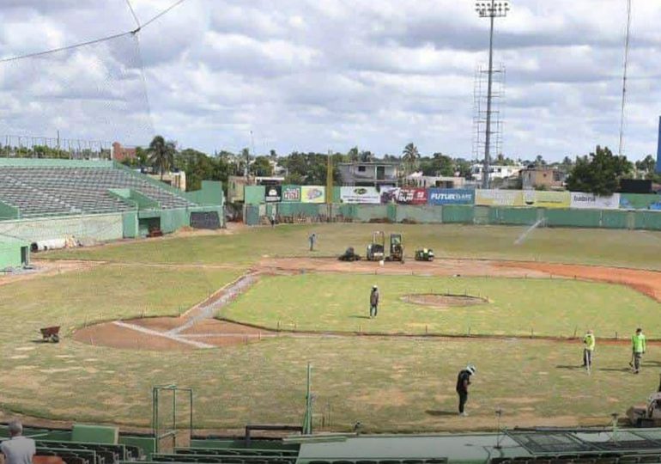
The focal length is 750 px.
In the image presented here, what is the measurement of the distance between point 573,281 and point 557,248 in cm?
2187

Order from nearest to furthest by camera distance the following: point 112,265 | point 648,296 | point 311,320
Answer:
1. point 311,320
2. point 648,296
3. point 112,265

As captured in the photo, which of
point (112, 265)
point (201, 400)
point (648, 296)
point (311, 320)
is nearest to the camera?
point (201, 400)

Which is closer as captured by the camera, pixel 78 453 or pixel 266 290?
pixel 78 453

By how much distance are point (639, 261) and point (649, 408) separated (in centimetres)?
4796

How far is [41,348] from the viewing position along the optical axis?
29.0 metres

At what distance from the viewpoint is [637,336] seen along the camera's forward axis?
1006 inches

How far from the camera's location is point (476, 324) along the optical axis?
3506cm

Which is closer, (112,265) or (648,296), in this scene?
(648,296)

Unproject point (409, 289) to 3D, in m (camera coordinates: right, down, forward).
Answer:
(4.90, 3.52, 46.03)

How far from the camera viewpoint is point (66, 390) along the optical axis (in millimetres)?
23484

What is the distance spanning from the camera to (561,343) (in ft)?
102

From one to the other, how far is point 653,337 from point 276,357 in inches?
656

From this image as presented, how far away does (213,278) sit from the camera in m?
49.6

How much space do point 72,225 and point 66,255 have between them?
346 inches

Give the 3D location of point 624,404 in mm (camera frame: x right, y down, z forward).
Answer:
(8729, 5110, 22141)

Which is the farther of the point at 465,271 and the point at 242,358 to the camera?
the point at 465,271

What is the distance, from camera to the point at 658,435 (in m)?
13.6

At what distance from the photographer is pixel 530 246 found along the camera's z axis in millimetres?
73875

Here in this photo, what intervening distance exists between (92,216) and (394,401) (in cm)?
5488

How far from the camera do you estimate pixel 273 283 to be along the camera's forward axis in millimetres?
48406

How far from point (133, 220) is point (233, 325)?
45.3 meters

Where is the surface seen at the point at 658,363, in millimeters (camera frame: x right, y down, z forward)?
(12212, 4869, 27734)
